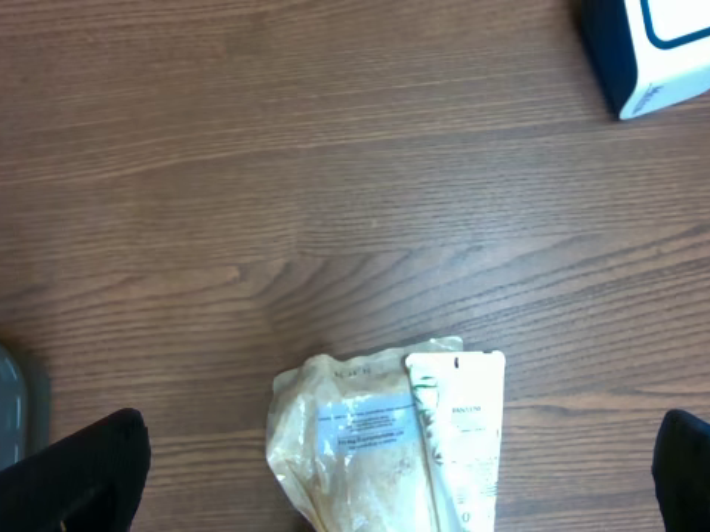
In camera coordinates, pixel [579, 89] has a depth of 37.3cm.
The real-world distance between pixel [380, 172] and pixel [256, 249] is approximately 11.3cm.
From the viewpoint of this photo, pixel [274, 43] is 39.6cm away.
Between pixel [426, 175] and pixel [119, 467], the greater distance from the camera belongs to pixel [426, 175].
